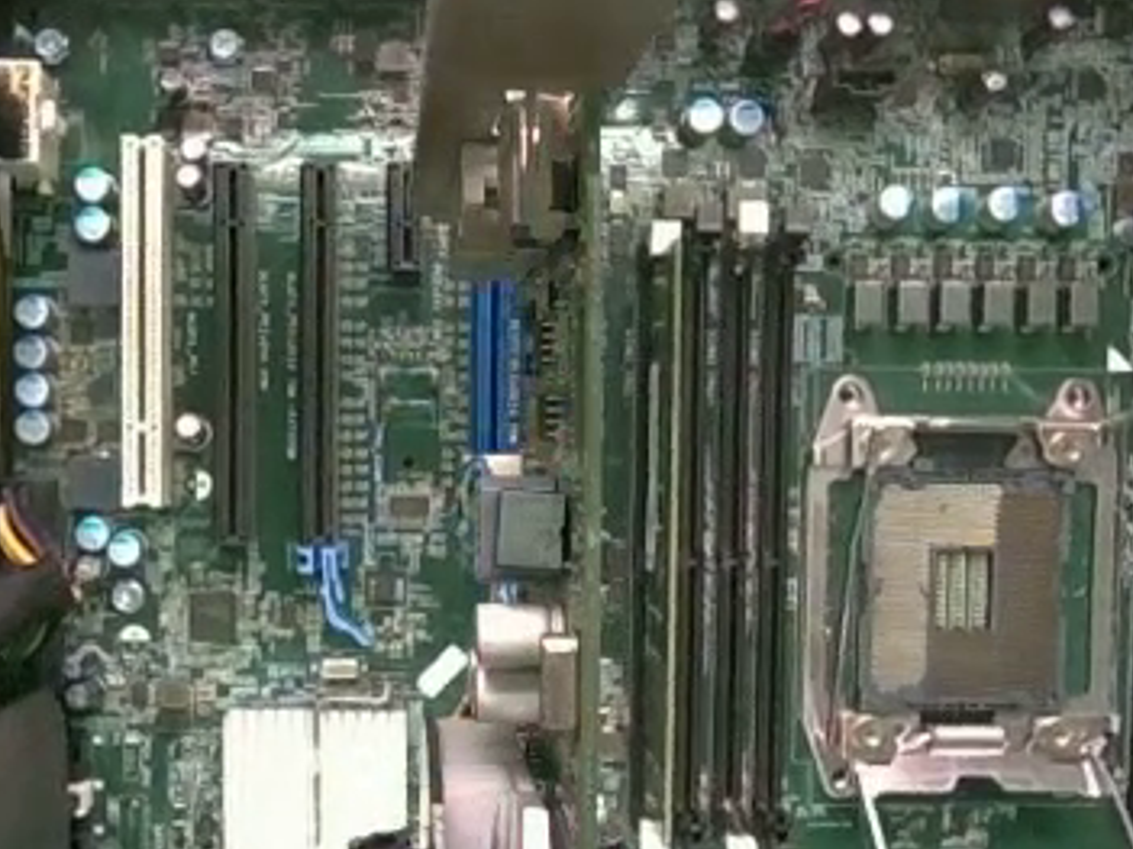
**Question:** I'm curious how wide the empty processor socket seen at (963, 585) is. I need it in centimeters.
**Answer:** Approx. 7.7 cm.

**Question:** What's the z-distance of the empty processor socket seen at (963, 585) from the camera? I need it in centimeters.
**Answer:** Approx. 31.1 cm.

